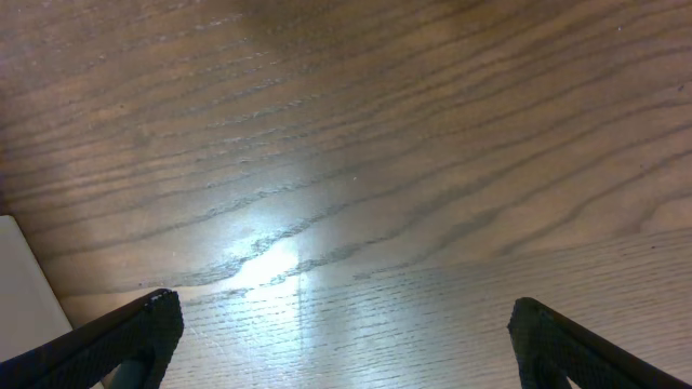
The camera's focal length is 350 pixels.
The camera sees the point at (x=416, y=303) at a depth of 20.7 cm.
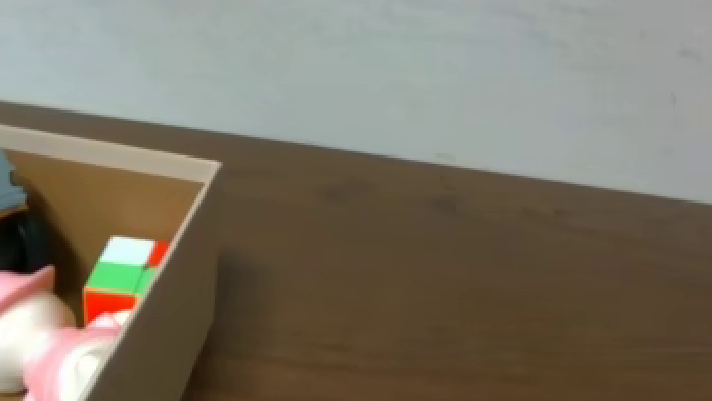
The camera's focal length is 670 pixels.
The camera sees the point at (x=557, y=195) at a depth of 60.4 cm.
